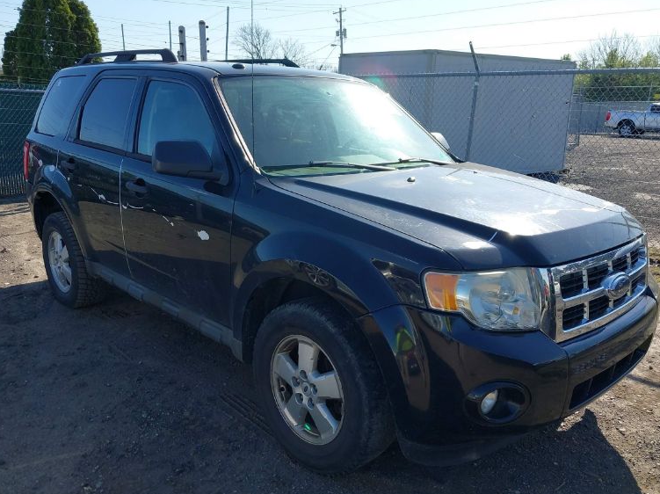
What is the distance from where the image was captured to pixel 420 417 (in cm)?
225

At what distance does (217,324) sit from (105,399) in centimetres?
92

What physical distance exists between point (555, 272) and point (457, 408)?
27.0 inches

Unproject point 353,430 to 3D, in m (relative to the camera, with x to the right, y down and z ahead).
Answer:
(0.10, 0.80, 2.45)

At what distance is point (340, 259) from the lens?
8.05 feet

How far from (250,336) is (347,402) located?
32.6 inches

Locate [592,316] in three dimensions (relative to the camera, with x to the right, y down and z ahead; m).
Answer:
(1.15, 0.31, 2.47)

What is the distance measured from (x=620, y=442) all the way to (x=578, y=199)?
1357 mm

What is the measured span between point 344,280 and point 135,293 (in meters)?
2.08

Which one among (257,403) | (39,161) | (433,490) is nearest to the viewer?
(433,490)

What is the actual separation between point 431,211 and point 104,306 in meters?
3.58

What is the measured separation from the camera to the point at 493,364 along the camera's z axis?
2147 mm

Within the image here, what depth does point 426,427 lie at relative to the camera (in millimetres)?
2254

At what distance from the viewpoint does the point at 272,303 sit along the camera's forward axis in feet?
9.86

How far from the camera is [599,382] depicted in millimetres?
2553

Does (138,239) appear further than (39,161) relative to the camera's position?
No

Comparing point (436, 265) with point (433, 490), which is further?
point (433, 490)

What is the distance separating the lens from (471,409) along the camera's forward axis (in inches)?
86.6

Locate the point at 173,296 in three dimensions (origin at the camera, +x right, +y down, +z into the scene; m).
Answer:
(-0.99, 0.32, 3.59)

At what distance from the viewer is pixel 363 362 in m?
2.41

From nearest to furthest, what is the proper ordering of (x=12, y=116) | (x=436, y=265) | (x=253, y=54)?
1. (x=436, y=265)
2. (x=253, y=54)
3. (x=12, y=116)

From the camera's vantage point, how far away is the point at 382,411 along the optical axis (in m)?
2.42

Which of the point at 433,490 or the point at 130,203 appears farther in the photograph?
the point at 130,203
